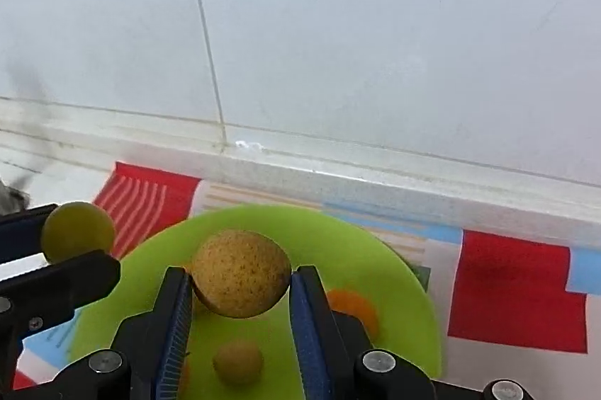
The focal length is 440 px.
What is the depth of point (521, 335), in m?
0.217
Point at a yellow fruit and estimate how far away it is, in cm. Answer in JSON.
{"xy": [78, 229], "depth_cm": 15.1}
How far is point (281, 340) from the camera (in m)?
0.244
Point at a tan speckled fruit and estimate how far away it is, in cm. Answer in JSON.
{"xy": [239, 270], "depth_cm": 11.2}
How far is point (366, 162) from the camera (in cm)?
29.3
